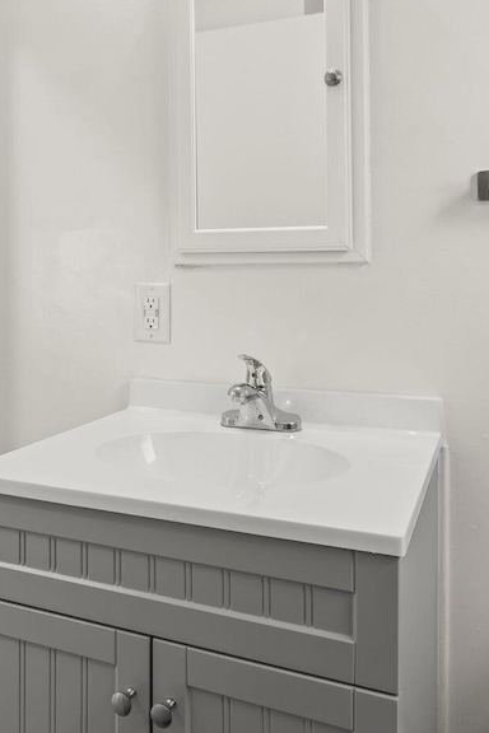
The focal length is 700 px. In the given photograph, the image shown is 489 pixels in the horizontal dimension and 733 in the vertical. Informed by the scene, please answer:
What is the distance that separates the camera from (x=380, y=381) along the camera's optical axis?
1302 mm

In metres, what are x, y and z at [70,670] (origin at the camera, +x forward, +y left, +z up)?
(1.04, 0.24, -0.42)

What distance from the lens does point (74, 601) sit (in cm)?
102

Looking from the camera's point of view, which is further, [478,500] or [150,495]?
[478,500]

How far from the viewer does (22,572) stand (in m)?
1.06

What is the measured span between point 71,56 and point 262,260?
635 millimetres

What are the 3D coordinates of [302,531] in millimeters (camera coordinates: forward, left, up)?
(865, -69, -192)

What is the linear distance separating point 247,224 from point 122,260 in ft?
0.98

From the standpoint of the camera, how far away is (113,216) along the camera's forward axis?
1.47 meters

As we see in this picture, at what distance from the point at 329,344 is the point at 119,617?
604 mm

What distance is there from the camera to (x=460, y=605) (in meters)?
1.29

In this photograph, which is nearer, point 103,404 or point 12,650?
point 12,650

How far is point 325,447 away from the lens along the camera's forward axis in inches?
47.7

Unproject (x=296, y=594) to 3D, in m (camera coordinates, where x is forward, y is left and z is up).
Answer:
(0.90, -0.06, -0.27)

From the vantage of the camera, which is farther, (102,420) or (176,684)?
(102,420)

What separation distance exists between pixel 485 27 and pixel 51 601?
115cm

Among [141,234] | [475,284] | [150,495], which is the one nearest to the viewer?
[150,495]

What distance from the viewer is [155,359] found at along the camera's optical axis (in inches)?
58.1

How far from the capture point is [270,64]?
4.23ft

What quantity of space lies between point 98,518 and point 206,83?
86 cm

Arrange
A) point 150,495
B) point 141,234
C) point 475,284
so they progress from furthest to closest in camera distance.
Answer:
point 141,234 > point 475,284 > point 150,495

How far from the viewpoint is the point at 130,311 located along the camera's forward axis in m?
1.48

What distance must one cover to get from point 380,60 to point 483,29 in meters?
0.18
